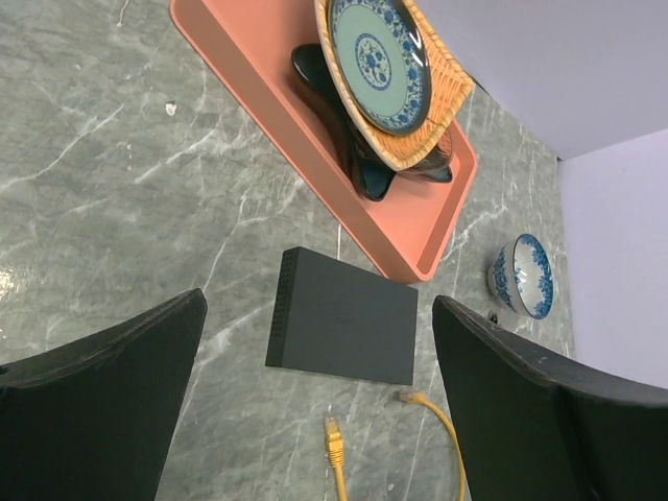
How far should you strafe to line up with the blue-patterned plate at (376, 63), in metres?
Maybe 0.044 metres right.
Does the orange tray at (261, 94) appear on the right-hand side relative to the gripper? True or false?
false
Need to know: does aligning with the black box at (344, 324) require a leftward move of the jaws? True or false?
false
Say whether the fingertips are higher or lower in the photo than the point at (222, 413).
The fingertips are higher in the photo.
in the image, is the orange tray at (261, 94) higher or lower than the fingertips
The orange tray at (261, 94) is higher in the image.
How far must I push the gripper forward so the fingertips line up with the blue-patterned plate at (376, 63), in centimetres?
Estimated 31.2 centimetres.
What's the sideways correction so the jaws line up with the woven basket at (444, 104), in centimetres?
About 12.3 centimetres right, I think.
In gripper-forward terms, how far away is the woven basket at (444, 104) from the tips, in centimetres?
32.5 centimetres or so.
